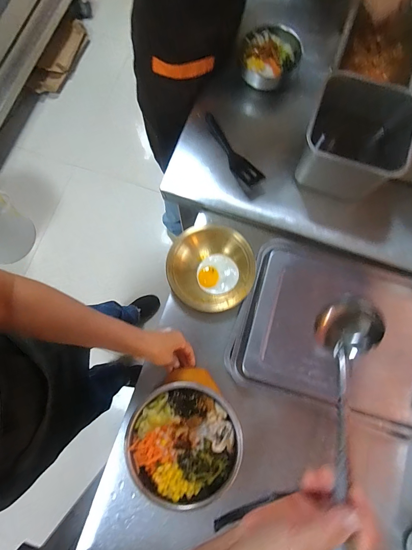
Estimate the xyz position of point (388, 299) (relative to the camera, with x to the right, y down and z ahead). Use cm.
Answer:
(36.1, 4.9, 57.1)

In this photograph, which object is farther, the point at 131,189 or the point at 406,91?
the point at 131,189

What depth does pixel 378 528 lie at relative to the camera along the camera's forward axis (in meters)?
0.55

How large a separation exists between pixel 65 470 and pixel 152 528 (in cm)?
81.4

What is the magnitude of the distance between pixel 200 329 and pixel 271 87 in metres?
0.55

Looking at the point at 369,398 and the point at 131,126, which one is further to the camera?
the point at 131,126

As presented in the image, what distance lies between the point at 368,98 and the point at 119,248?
1233 millimetres

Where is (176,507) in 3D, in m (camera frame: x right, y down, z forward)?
(-0.046, 0.362, 0.449)

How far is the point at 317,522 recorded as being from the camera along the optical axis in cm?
24.6

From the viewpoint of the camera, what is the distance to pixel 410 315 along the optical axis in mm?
550

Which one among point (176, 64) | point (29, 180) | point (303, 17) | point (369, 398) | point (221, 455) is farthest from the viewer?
point (29, 180)

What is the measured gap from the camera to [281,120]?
0.72m

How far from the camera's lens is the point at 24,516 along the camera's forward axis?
0.99 m

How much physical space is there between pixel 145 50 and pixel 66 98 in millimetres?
1216

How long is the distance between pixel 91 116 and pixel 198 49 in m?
1.18

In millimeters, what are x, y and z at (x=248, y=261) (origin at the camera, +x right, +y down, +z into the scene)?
(79, -24, 544)

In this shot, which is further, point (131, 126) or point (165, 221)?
point (131, 126)

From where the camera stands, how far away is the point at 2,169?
140.9cm

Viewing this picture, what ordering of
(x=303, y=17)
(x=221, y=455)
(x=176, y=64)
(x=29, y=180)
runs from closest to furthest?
(x=221, y=455) → (x=176, y=64) → (x=303, y=17) → (x=29, y=180)

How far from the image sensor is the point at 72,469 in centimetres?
111.7

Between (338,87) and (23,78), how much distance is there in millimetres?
1510

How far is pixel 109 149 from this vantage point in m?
1.54

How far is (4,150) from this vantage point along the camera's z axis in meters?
1.39
